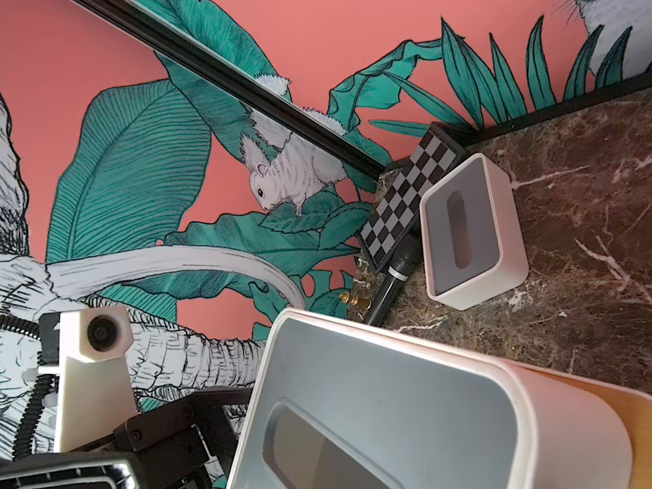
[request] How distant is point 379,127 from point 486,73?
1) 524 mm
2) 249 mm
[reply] 2) 249 mm
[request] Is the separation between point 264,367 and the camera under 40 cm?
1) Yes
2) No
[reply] 1) Yes
